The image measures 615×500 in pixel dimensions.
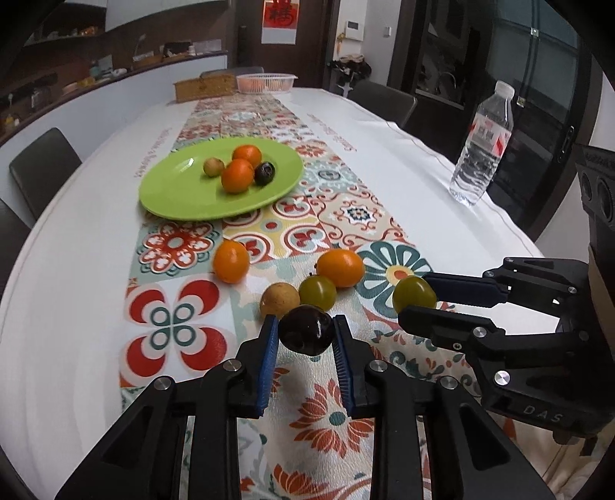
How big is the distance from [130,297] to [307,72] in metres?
2.54

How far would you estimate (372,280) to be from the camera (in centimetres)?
20.0

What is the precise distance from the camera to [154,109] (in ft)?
2.23

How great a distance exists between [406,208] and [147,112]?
1.02 metres

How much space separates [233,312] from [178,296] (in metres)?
0.05

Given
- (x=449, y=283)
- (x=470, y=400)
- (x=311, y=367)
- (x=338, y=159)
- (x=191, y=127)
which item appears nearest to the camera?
(x=470, y=400)

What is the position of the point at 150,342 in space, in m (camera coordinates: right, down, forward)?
(-0.116, 0.061, 0.143)

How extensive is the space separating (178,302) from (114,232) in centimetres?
15.1

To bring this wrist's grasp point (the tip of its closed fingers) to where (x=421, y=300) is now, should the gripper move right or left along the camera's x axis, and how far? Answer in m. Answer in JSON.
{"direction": "right", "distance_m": 0.068}

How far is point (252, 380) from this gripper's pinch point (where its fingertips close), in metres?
0.06

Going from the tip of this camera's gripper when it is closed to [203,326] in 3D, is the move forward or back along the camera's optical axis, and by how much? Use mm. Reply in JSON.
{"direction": "forward", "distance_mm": 28}

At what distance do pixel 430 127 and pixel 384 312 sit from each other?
239.5 cm

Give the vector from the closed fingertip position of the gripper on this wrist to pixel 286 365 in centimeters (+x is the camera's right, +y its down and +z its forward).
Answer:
(-1.2, 3.5, 1.6)

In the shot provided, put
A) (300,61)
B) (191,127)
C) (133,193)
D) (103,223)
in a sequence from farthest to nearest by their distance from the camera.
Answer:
(300,61) > (191,127) > (133,193) > (103,223)

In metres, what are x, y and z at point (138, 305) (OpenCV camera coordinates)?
(-0.139, 0.037, 0.160)

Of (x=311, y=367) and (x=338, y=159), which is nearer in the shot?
(x=311, y=367)

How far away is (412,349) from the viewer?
0.16 meters

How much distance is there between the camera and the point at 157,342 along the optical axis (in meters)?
0.14

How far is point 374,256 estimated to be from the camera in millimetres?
218

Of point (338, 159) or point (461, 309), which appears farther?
point (338, 159)

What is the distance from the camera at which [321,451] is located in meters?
0.11

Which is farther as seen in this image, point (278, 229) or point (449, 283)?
point (278, 229)

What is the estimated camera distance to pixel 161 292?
17.1 centimetres

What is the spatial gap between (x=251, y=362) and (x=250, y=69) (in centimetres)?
139.7

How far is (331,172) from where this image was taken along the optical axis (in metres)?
0.32

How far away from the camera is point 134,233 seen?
0.21 m

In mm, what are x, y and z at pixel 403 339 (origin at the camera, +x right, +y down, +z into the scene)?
(77, 60, 165)
